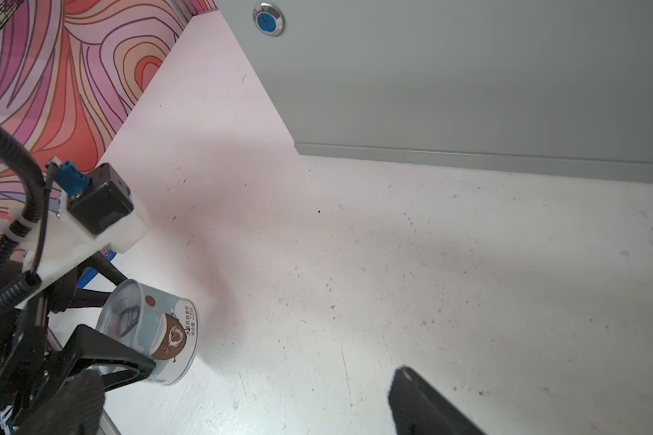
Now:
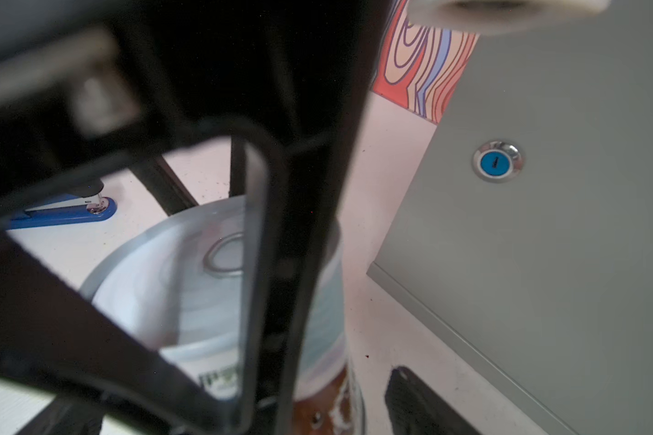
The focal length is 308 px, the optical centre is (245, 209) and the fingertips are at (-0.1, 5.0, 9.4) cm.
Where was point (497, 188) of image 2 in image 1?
[288, 34]
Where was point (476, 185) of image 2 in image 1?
[279, 42]
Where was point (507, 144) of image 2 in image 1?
[260, 4]
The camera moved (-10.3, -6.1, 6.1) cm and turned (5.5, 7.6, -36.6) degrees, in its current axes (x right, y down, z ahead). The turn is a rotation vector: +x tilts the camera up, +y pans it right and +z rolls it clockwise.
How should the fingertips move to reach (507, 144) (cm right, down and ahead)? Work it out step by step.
In image 1: (260, 4)
Lens distortion: small
Without the rotation = (260, 4) rotated by (-5.5, -7.6, 36.6) degrees = (324, 79)
Shift in x = 324 - 507 = -183 px
Pixels from centre = 324 - 245 = 79 px
Depth = (focal length * move right - pixels from centre * move ahead) / shift = (308 * (-10.3) - 79 * 6.1) / (-183) = (-3172.4 - 481.9) / (-183) = -3654.3 / (-183) = 20.0 cm
Right of the camera ~ 17.1 cm
Down from the camera ~ -4.0 cm
Offset = (right, down, depth) - fingertips = (17.1, -4.0, 20.0) - (-0.1, 5.0, 9.4) = (17.2, -9.0, 10.6) cm
Between the fingers? no
